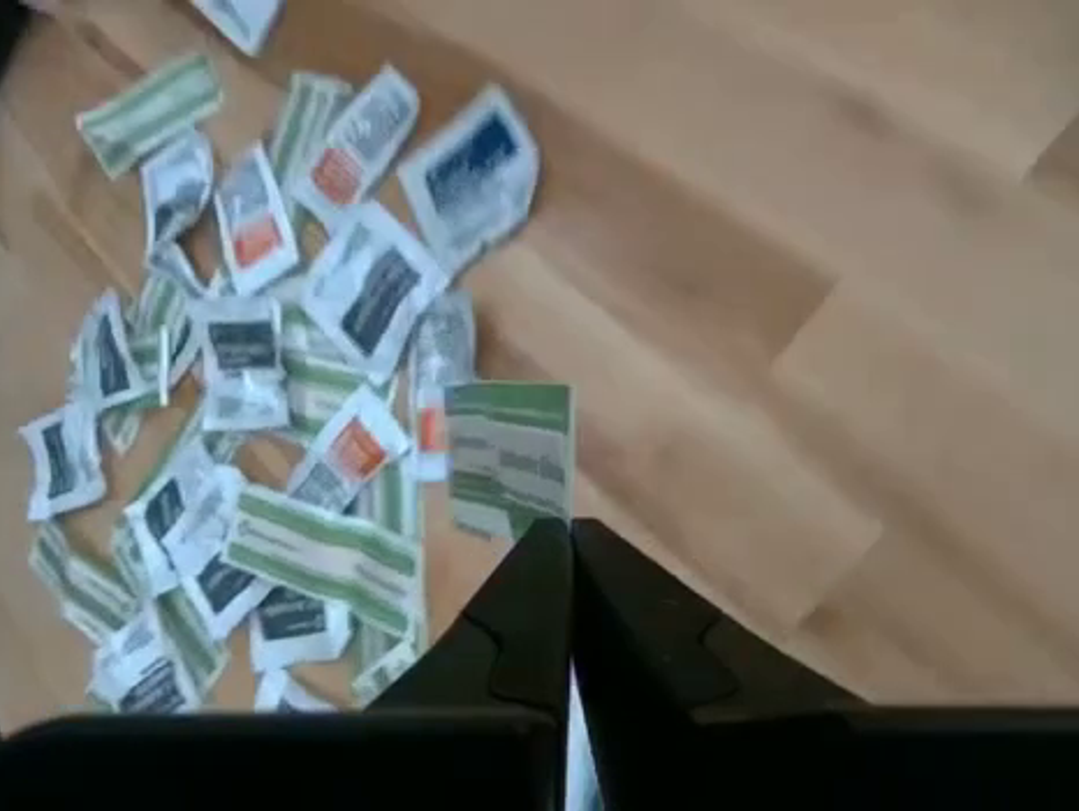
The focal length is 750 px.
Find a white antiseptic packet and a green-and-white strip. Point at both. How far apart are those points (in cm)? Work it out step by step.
White antiseptic packet: at (376, 286), depth ≈ 27.7 cm
Green-and-white strip: at (318, 552), depth ≈ 28.1 cm
Offset across the image ≈ 10.2 cm
Depth offset = 28.1 - 27.7 = 0.4 cm
Total distance = √(offset across the image² + depth offset²) = √(10.2² + 0.4²) = 10.2 cm
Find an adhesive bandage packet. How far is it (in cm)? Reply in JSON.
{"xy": [174, 96], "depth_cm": 34.4}
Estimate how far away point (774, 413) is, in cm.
20.6
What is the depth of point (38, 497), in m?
0.37
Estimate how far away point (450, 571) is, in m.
0.26
